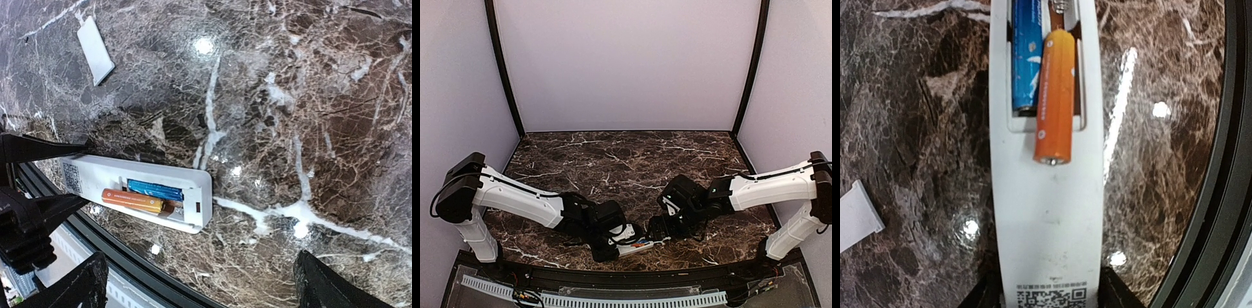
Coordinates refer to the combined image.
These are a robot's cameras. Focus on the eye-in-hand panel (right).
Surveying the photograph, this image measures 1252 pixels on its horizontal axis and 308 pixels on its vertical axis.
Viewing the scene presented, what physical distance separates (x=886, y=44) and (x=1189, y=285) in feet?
0.654

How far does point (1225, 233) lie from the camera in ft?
0.323

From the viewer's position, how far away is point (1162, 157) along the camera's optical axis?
93 mm

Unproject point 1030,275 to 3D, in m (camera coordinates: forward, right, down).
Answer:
(0.072, -0.005, 0.041)

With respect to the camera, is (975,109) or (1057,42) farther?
(975,109)

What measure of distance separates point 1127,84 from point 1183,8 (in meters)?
0.057

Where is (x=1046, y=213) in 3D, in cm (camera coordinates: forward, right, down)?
(7.0, 0.0, 1.8)

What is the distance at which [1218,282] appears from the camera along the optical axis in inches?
4.01

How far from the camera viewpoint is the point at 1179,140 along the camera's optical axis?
9.3 cm

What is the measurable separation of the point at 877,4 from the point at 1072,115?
0.116 meters

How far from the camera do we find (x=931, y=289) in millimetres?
93

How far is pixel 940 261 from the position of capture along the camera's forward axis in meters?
0.092

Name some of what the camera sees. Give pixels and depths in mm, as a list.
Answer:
- remote control [1050, 223]: 71 mm
- spring contact [1060, 2]: 70 mm

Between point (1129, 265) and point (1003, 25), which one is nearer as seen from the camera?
point (1003, 25)

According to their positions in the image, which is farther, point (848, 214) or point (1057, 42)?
point (848, 214)

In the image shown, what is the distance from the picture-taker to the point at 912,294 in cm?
9.3

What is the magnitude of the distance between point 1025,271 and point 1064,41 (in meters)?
0.076

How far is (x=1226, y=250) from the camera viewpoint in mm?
100
